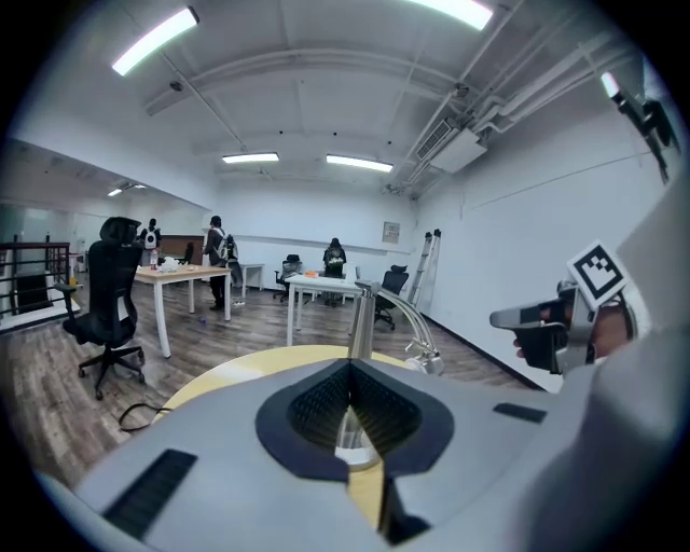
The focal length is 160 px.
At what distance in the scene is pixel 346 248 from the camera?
4259 mm

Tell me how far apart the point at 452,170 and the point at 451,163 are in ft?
0.75

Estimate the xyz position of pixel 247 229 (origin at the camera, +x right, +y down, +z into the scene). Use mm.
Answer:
(-2769, -1344, 4001)

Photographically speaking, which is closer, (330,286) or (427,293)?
(330,286)

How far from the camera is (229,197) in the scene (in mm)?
3866

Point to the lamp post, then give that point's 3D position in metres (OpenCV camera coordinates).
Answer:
[364, 313], at (0.021, 0.043, 0.190)

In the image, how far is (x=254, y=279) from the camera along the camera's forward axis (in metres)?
4.11

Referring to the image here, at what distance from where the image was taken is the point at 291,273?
3.95 m

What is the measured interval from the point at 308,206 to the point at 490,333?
4.62m

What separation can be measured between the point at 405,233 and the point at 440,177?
170.3cm

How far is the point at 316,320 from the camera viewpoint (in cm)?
260.3

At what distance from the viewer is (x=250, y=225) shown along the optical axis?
400.3cm

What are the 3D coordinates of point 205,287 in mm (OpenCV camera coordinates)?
(-3690, 256, 3441)

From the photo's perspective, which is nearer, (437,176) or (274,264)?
(437,176)

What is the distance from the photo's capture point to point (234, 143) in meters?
2.55

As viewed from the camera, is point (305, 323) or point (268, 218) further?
point (268, 218)

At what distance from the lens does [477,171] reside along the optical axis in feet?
6.65

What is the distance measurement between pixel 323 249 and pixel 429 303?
2880 mm
